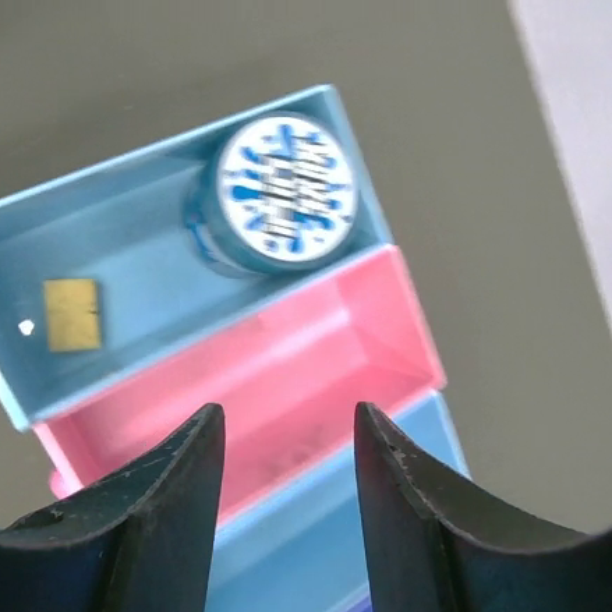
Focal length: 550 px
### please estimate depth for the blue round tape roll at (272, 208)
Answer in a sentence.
The camera is separated from the blue round tape roll at (272, 208) by 22.0cm.

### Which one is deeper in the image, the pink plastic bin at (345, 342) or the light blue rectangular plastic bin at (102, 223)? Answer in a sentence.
From the camera's viewpoint, the farther of the light blue rectangular plastic bin at (102, 223) and the pink plastic bin at (345, 342) is the pink plastic bin.

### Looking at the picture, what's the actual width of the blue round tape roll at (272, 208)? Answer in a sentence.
The real-world width of the blue round tape roll at (272, 208) is close to 6.9cm.

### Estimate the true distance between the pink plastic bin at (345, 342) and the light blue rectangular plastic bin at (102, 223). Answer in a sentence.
A straight line from the pink plastic bin at (345, 342) to the light blue rectangular plastic bin at (102, 223) would be 14.6cm long.

